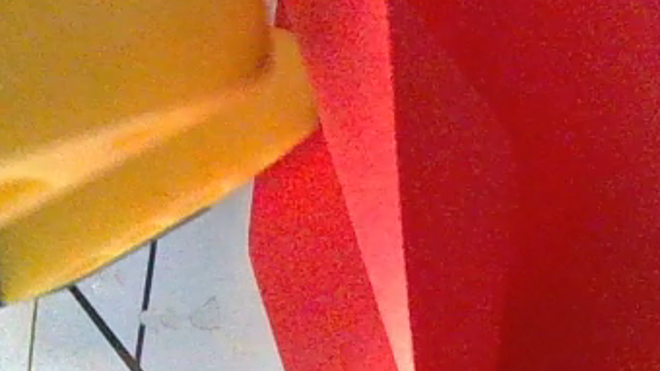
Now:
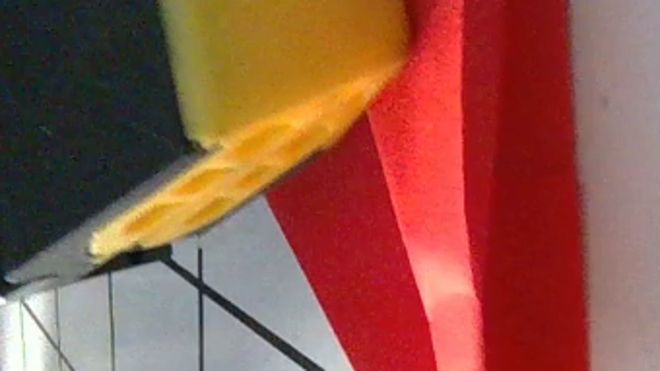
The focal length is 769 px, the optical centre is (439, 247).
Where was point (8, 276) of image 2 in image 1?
moved
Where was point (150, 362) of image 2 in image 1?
out of view
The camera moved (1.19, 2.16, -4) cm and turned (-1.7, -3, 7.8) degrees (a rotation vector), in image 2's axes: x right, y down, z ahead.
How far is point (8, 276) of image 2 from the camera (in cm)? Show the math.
In image 1: it moved, so can't triangulate
Depth by eye ≈ 11.3 cm
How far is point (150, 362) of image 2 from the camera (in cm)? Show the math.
In image 1: out of view, so can't triangulate
Depth by eye ≈ 29.9 cm
